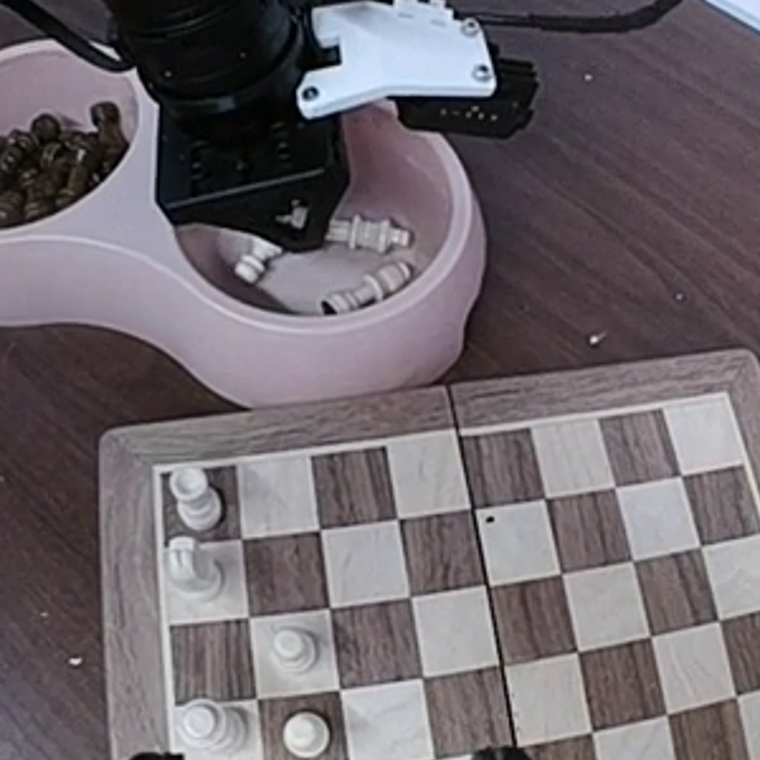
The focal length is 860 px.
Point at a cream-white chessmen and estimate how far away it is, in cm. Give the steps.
Location: (196, 502)
Opposite edges: (186, 467), (207, 529)
Apparent span = √((207 − 186)² + (529 − 467)²) = 65 px
Real span ≈ 2.5 cm
Depth = focal length × real span ÷ apparent span = 860 × 2.5 ÷ 65 = 33.1 cm
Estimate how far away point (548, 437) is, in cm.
33.4
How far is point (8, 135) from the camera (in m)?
0.450
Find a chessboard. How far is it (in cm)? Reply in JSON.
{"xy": [563, 566], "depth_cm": 30.7}
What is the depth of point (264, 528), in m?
0.320
